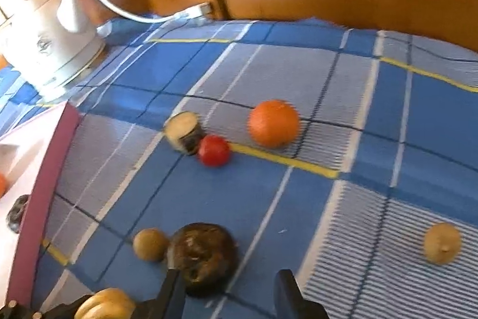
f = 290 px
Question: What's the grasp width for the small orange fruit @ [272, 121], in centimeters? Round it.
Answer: My estimate is 4 cm.

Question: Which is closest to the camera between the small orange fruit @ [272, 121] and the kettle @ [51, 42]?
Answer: Should be the small orange fruit.

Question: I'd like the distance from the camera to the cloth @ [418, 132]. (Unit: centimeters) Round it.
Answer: Depth: 20 cm.

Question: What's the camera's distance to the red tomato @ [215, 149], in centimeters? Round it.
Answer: Roughly 22 cm from the viewpoint.

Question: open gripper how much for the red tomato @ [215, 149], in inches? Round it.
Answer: About 1 in across.

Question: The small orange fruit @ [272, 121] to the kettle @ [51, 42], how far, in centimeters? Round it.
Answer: Around 37 cm.

